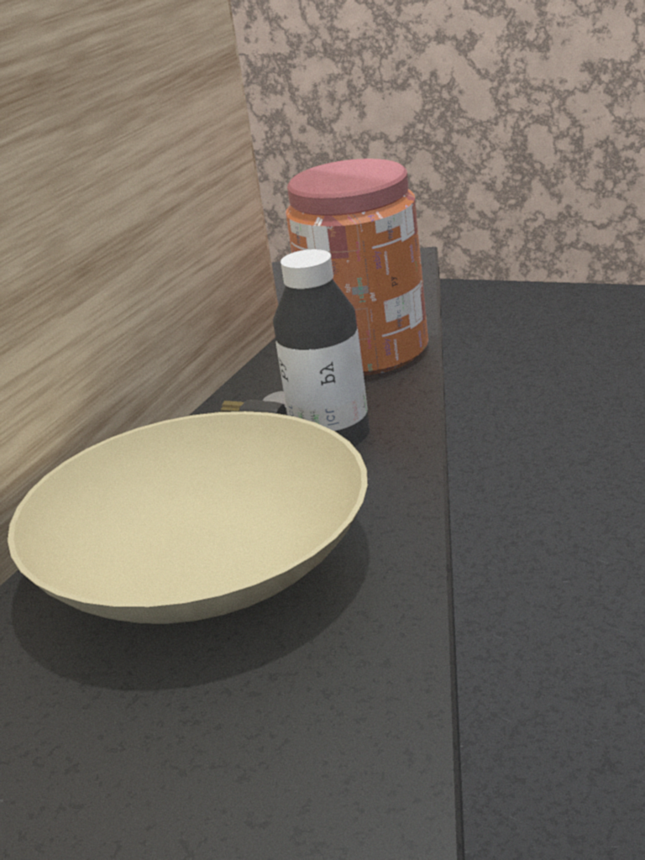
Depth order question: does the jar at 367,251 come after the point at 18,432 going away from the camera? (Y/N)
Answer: Y
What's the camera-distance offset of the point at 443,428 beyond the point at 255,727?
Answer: 222 mm
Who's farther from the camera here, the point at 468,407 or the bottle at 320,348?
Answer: the point at 468,407
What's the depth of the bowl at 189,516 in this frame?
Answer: 677 mm
